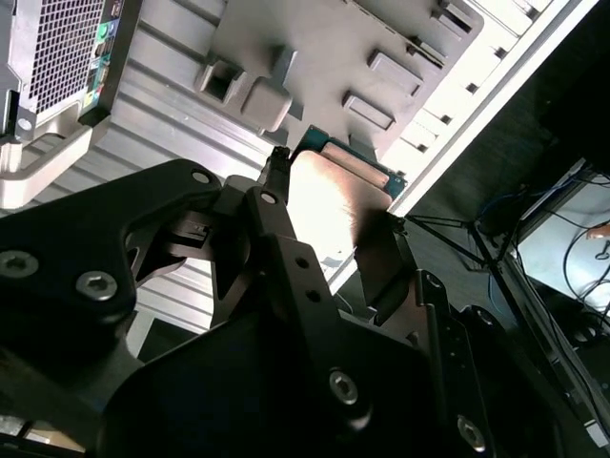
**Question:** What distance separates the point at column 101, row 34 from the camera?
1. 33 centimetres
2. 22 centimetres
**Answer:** 1

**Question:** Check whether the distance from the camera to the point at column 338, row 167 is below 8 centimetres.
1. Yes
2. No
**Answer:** 2

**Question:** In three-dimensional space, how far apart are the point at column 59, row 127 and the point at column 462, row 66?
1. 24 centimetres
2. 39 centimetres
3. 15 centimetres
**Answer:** 2

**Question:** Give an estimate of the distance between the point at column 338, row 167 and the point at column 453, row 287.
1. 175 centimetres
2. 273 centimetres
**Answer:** 1

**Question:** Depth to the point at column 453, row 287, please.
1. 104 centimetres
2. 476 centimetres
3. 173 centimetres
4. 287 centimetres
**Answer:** 3

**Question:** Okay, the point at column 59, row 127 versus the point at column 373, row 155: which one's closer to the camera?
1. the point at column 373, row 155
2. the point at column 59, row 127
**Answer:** 2

